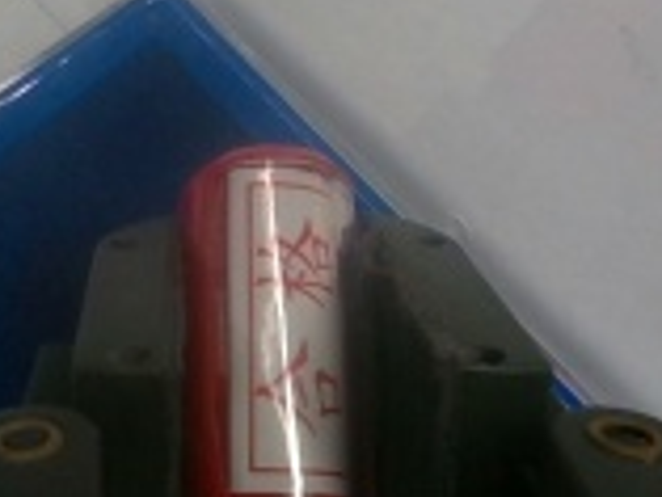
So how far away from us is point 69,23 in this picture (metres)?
0.169 metres
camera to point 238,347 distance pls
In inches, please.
3.6 inches
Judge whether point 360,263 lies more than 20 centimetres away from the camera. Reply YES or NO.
NO
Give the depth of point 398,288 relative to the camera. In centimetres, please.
8.9 centimetres
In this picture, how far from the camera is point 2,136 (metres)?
0.141 metres
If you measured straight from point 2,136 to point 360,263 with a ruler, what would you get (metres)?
0.072 metres
